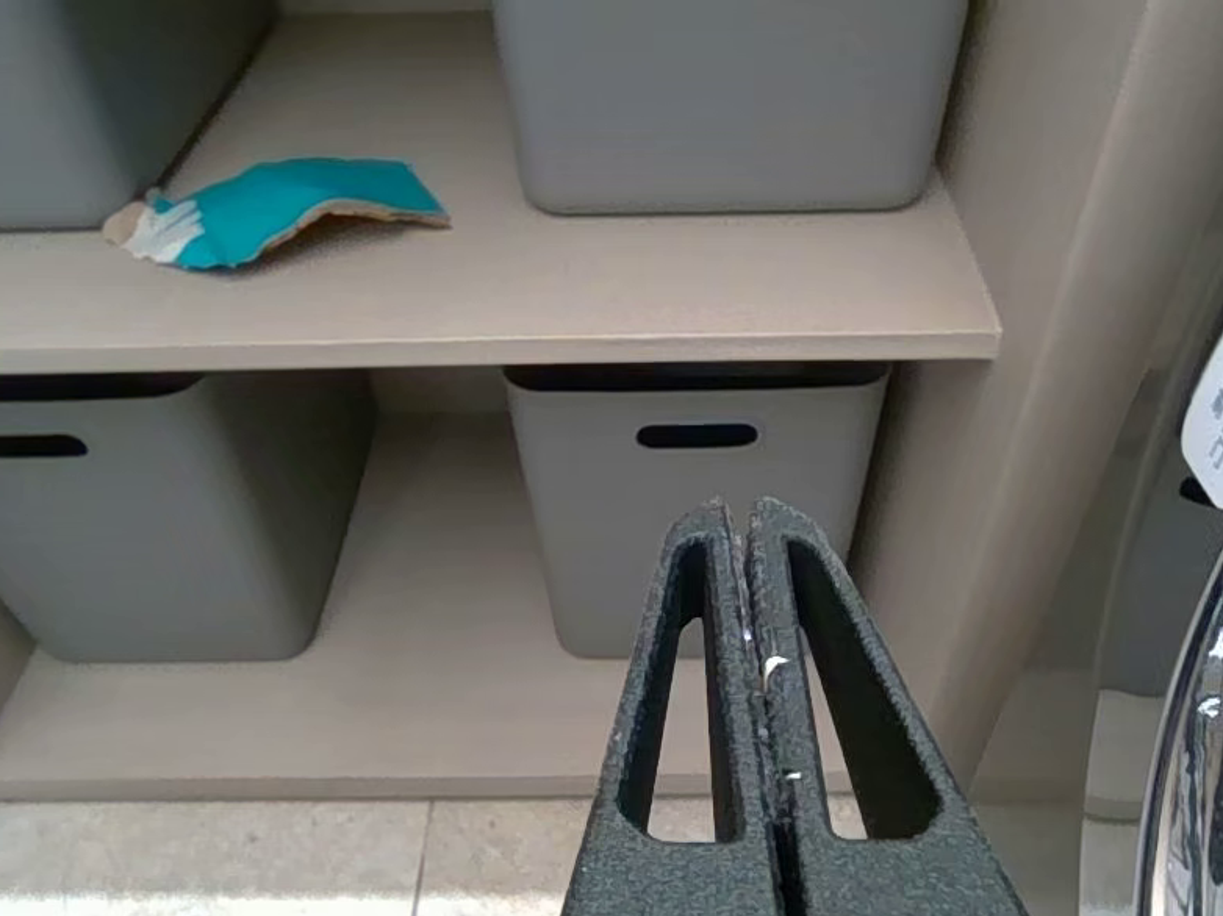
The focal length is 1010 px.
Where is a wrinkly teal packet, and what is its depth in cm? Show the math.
Position in the image: (211, 229)
Edge pixels: (111, 241), (420, 182)
Size in the image = √((420 - 111)² + (241 - 182)²) = 315 px
True size ≈ 17.7 cm
Depth = focal length × true size / size in the image = 1010 × 17.7 / 315 = 56.8 cm
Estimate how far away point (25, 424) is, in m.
0.661
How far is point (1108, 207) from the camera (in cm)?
39.0
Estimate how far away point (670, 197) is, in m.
0.563
